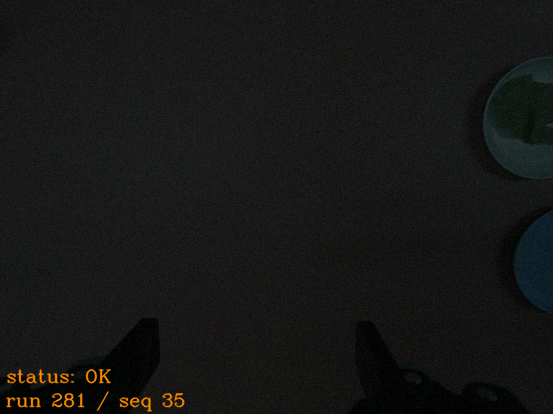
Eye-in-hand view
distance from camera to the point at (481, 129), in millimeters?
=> Maybe 578 mm.
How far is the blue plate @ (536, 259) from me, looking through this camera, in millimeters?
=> Somewhere near 589 mm.
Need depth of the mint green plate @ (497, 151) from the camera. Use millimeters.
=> It's about 570 mm away.
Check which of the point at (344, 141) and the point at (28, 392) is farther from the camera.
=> I think the point at (344, 141).
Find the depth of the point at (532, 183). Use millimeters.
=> The point at (532, 183) sits about 587 mm away.
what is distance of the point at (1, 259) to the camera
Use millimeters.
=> Close to 620 mm.
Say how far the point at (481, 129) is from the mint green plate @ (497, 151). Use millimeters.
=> Approximately 45 mm.
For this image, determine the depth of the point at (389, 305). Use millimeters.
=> I'd estimate 615 mm.
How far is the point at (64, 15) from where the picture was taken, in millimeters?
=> It's roughly 572 mm from the lens.
